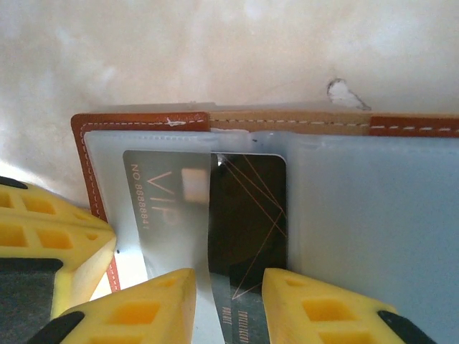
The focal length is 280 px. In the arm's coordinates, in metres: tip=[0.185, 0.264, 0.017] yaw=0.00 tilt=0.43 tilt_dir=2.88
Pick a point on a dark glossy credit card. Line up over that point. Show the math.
Dark glossy credit card: pixel (247, 214)
Going straight down, the gripper lands at: (232, 279)
Gap right in the picture ≈ 0.005 m
Gap up in the picture ≈ 0.025 m
Picture right, in the arm's axes = (cos(yaw), sin(yaw)) = (cos(0.00), sin(0.00)) = (1.000, 0.000)
Picture up, in the arm's axes = (-sin(yaw), cos(yaw)) = (0.000, 1.000)
Move = gap right × picture right + gap up × picture up = 0.005 × (1.000, 0.000) + 0.025 × (0.000, 1.000) = (0.005, 0.025) m
Goal = tip + move = (0.185, 0.264) + (0.005, 0.025) = (0.190, 0.289) m
Distance to move = √(0.005² + 0.025²) = 0.025 m
Lined up before moving (within 0.02 m)? 0.025 ≥ 0.02, so no
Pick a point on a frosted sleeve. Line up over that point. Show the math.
Frosted sleeve: pixel (107, 154)
Going straight down, the gripper lands at: (232, 279)
Gap right in the picture ≈ -0.049 m
Gap up in the picture ≈ 0.038 m
Picture right, in the arm's axes = (cos(yaw), sin(yaw)) = (cos(0.00), sin(0.00)) = (1.000, 0.000)
Picture up, in the arm's axes = (-sin(yaw), cos(yaw)) = (0.000, 1.000)
Move = gap right × picture right + gap up × picture up = -0.049 × (1.000, 0.000) + 0.038 × (0.000, 1.000) = (-0.049, 0.038) m
Goal = tip + move = (0.185, 0.264) + (-0.049, 0.038) = (0.136, 0.302) m
Distance to move = √((-0.049)² + 0.038²) = 0.062 m
Lined up before moving (within 0.02 m)? 0.062 ≥ 0.02, so no
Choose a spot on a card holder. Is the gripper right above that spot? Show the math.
Card holder: pixel (136, 120)
Going straight down, the gripper lands at: (232, 279)
Gap right in the picture ≈ -0.036 m
Gap up in the picture ≈ 0.051 m
Picture right, in the arm's axes = (cos(yaw), sin(yaw)) = (cos(0.00), sin(0.00)) = (1.000, 0.000)
Picture up, in the arm's axes = (-sin(yaw), cos(yaw)) = (0.000, 1.000)
Move = gap right × picture right + gap up × picture up = -0.036 × (1.000, 0.000) + 0.051 × (0.000, 1.000) = (-0.036, 0.051) m
Goal = tip + move = (0.185, 0.264) + (-0.036, 0.051) = (0.149, 0.315) m
Distance to move = √((-0.036)² + 0.051²) = 0.062 m
Lined up (within 0.02 m)? 0.062 ≥ 0.02, so no
